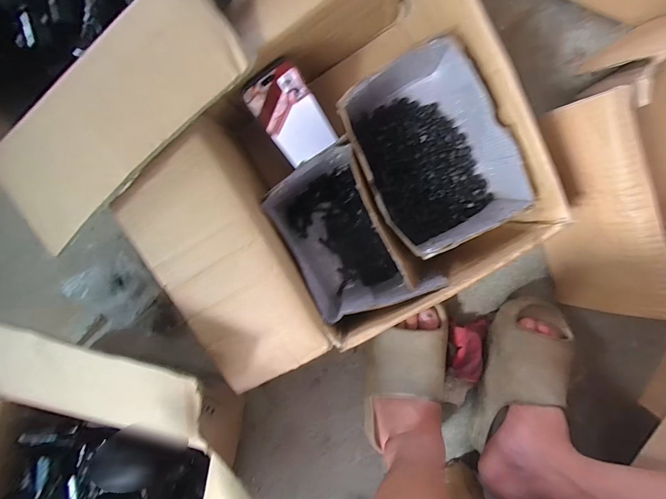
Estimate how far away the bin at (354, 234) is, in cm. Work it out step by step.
Edges: (298, 166), (396, 304)
Actual size ≈ 22.0 cm
Apparent size = √((396 - 298)² + (304 - 166)²) = 169 px
Focal length ≈ 330 px
Distance = focal length · actual size / apparent size = 330 · 22.0 / 169 = 43.0 cm
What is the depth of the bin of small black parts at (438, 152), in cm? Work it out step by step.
Edges: (392, 60), (479, 235)
Actual size ≈ 24.1 cm
Apparent size = √((479 - 392)² + (235 - 60)²) = 195 px
Distance = focal length · actual size / apparent size = 330 · 24.1 / 195 = 40.8 cm
